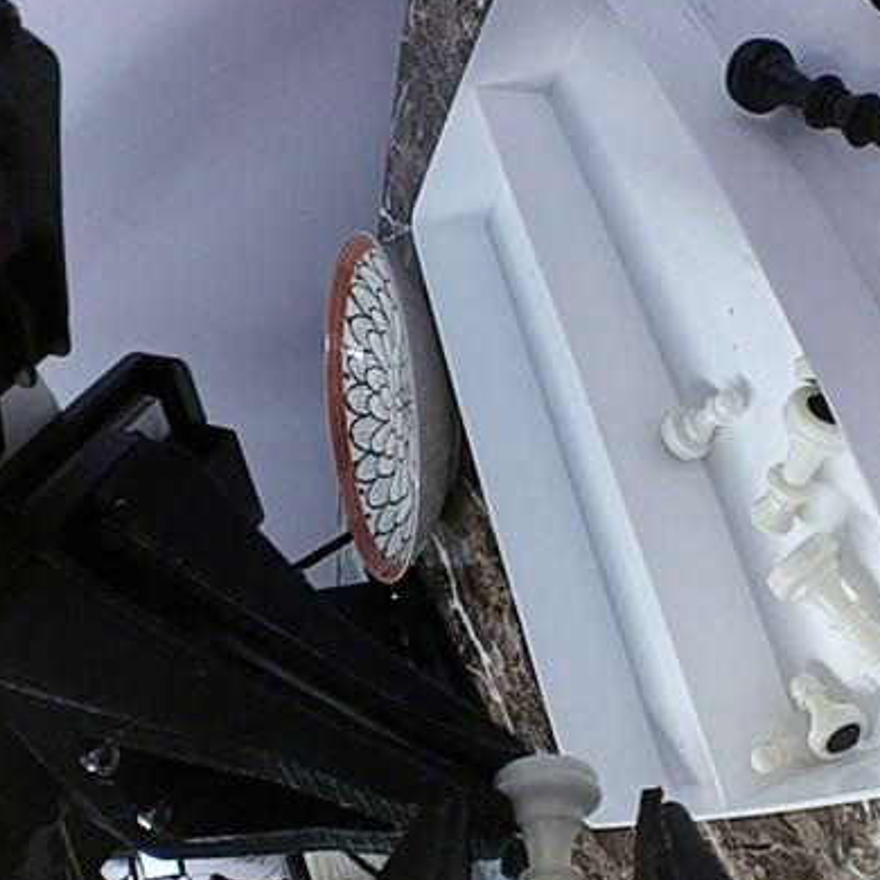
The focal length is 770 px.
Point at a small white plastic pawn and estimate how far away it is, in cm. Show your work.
Location: (689, 429)
Opposite edges: (671, 449), (732, 389)
Apparent span = √((732 - 671)² + (449 - 389)²) = 86 px
Actual span ≈ 2.4 cm
Depth = focal length · actual span / apparent span = 770 · 2.4 / 86 = 21.5 cm
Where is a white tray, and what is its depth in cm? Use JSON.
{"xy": [639, 244], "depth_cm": 24.5}
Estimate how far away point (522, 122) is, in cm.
27.4
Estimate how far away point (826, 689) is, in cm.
18.5
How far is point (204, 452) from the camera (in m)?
0.15
